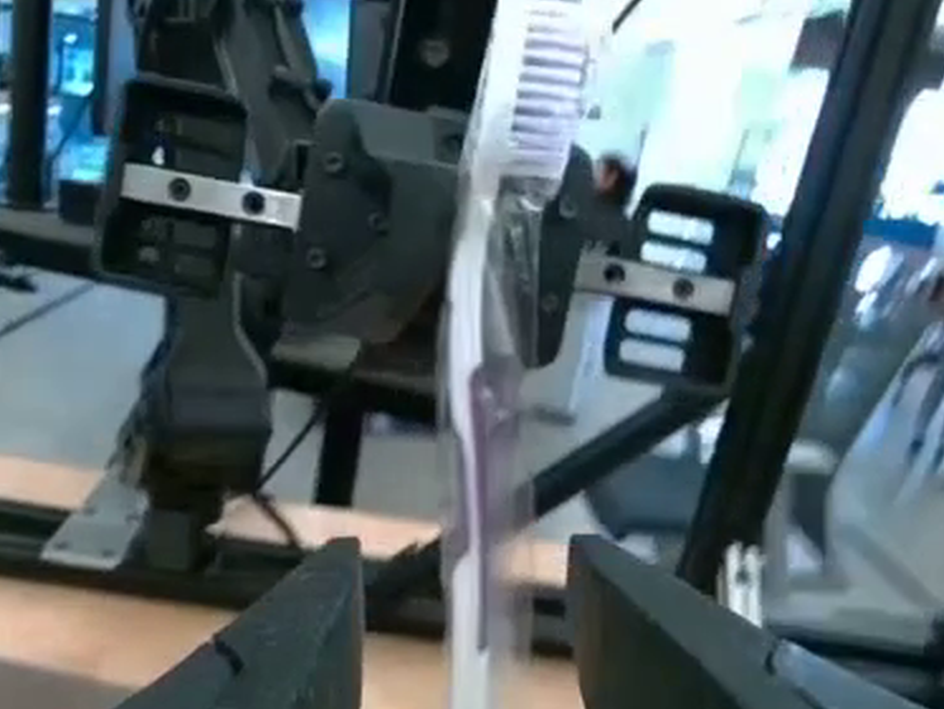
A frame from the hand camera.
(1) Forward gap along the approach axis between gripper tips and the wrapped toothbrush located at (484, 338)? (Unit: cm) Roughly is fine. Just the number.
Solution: 5
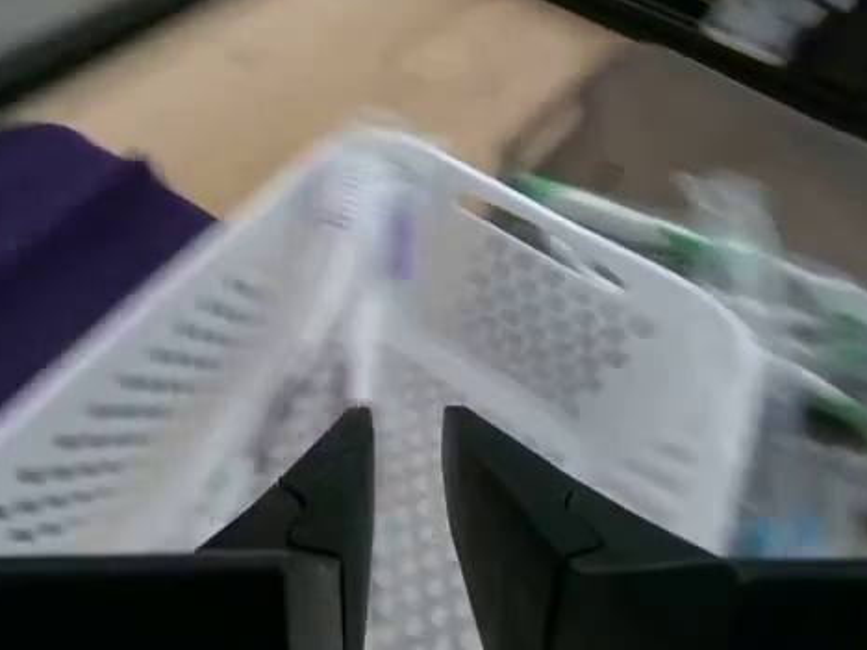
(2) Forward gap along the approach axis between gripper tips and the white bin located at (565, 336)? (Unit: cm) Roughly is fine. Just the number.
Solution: 10
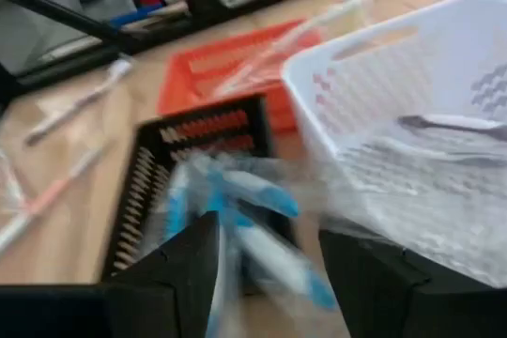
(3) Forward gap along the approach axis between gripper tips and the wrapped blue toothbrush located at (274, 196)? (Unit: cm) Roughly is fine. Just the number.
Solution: 5
